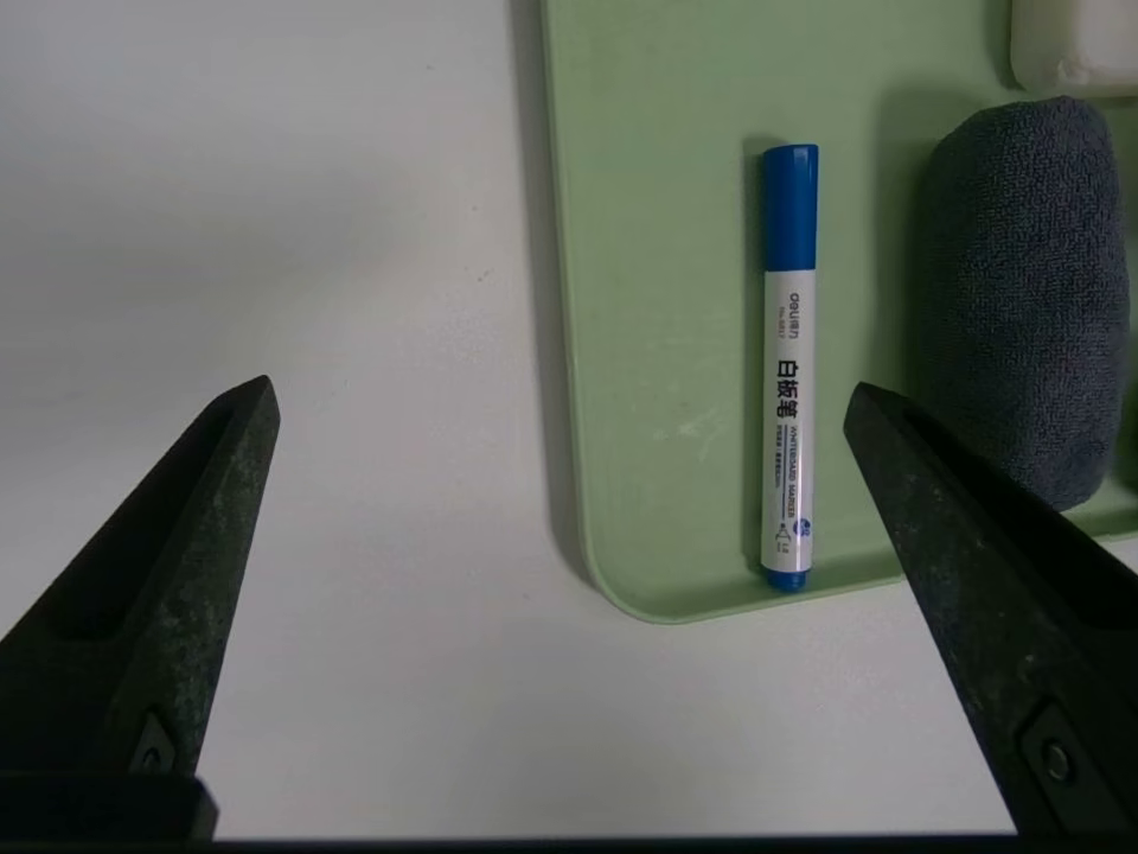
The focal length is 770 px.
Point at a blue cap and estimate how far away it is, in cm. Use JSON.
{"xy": [790, 161], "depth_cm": 23.2}
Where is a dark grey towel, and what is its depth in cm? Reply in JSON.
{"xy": [1021, 276], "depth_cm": 22.7}
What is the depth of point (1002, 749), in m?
0.085
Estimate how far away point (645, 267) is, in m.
0.242
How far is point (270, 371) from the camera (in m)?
0.225
